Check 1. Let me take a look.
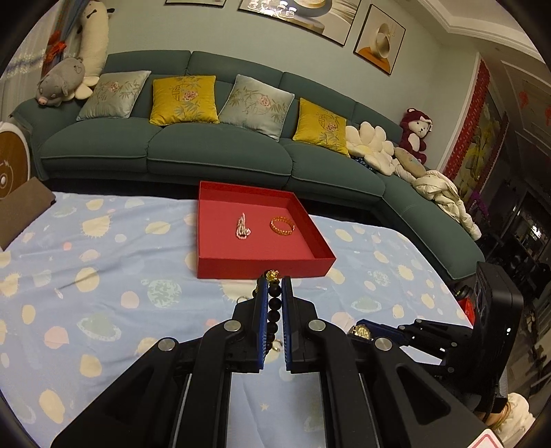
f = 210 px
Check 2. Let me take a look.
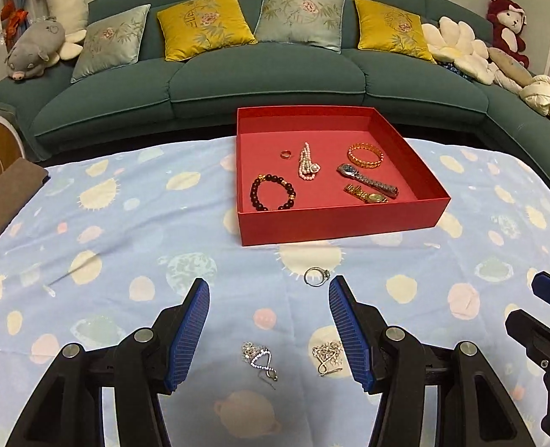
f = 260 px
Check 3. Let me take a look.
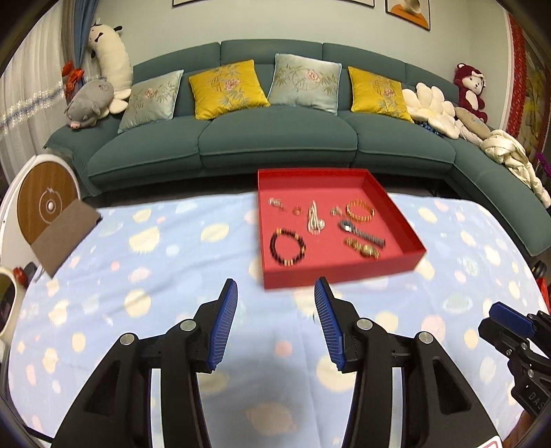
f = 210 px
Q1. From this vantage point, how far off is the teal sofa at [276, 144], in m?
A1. 0.825 metres.

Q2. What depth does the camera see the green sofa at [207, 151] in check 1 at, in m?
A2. 0.865 metres.

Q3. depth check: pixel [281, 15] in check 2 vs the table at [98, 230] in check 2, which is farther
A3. Pixel [281, 15] in check 2.

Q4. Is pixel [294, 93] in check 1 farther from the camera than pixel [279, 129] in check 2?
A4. Yes.

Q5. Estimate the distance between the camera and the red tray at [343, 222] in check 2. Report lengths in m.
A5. 0.255 metres.

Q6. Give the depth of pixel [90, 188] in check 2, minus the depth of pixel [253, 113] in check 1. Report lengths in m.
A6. -0.831 metres.

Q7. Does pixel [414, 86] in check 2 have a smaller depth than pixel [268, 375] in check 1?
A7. No.

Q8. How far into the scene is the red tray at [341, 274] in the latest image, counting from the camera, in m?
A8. 0.260 metres.

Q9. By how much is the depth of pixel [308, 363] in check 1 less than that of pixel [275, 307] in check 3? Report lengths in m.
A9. 0.189 metres.

